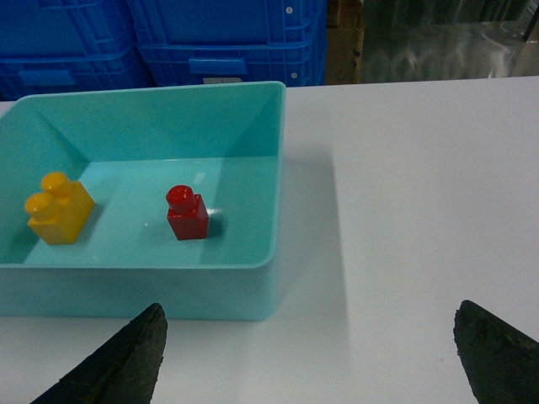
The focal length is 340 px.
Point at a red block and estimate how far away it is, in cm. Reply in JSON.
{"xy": [186, 215], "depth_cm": 33.1}
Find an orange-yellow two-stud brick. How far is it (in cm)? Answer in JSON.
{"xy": [58, 208], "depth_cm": 34.4}
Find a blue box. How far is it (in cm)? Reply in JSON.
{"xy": [253, 279], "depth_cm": 22.7}
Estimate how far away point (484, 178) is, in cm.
39.2
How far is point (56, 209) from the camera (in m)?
0.341
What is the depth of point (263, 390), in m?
0.258
